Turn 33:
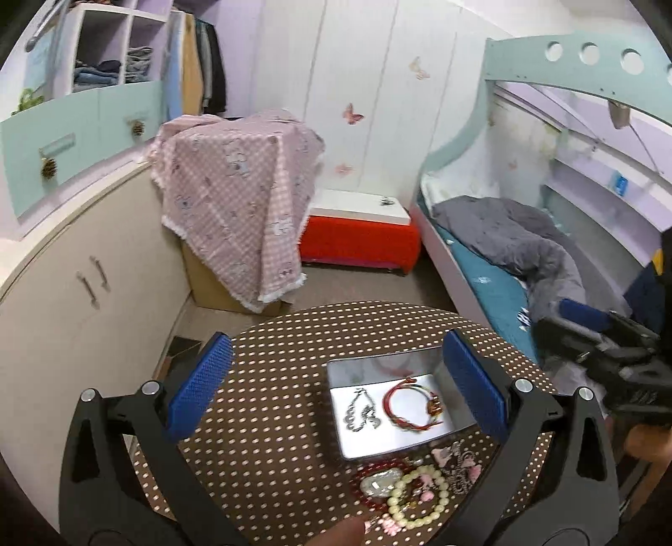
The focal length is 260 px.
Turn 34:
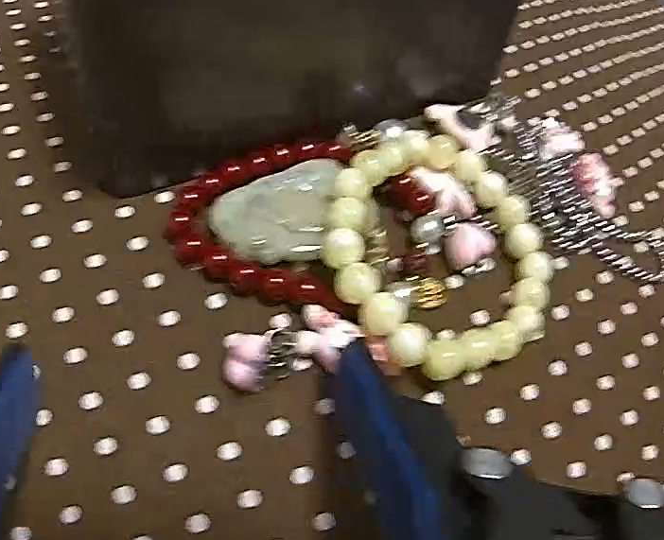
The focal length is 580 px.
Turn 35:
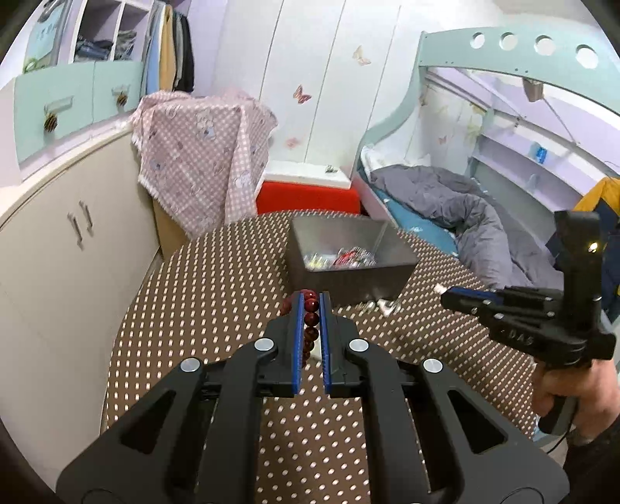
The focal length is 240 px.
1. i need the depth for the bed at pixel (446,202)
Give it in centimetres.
113.3
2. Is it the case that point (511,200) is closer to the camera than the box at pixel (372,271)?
no
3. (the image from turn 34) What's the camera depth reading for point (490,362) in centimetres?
14.1
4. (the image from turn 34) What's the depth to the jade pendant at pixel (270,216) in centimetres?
14.5
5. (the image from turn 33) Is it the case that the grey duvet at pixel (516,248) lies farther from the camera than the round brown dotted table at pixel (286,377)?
yes
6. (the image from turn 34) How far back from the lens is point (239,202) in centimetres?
14.6
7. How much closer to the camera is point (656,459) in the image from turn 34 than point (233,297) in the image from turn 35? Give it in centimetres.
12.2
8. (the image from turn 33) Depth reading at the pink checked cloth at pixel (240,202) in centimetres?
83.2
